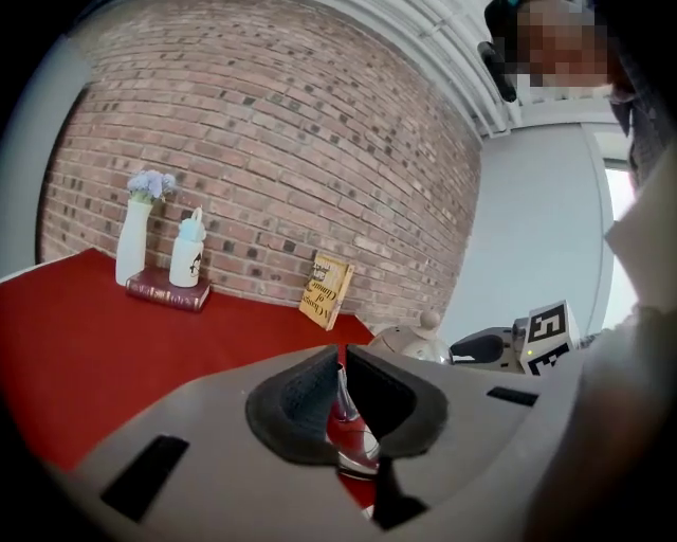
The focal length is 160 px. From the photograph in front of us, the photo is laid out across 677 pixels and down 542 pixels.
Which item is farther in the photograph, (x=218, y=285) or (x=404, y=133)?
(x=404, y=133)

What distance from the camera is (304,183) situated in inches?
20.78

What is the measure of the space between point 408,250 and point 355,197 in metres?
0.412

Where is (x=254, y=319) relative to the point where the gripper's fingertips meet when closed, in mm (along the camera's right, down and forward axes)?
(-261, 93, 322)

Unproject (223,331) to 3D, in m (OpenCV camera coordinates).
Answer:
(-0.277, 0.148, 0.320)

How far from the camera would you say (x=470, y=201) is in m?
1.028

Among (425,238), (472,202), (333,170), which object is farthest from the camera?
(472,202)

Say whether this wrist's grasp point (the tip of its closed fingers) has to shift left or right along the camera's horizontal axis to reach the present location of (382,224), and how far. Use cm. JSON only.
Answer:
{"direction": "right", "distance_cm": 18.7}

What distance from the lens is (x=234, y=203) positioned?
448 mm

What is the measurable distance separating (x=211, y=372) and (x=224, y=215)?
45.5 cm

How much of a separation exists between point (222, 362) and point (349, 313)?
577mm

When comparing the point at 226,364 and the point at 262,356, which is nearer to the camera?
the point at 226,364

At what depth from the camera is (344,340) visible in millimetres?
506

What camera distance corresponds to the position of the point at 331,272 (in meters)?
0.544

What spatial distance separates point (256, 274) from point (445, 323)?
140.5 cm

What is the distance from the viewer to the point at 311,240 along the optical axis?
1.942ft

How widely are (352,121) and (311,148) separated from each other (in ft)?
0.796

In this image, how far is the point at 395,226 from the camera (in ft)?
2.441

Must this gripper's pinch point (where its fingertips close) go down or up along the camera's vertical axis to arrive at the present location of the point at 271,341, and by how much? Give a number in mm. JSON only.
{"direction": "down", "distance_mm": 128}

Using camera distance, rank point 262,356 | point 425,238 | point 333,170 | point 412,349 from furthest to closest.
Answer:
point 425,238 → point 333,170 → point 262,356 → point 412,349

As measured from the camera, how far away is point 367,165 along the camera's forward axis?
611 millimetres

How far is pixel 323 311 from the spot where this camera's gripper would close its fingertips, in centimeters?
44.8

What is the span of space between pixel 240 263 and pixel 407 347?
1.807ft

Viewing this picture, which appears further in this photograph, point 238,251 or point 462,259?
point 462,259

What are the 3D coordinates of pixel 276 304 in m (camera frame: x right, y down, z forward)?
(-0.242, 0.132, 0.582)

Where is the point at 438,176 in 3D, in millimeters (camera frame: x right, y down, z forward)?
(601, -573, 807)

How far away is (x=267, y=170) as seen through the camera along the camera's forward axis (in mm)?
465
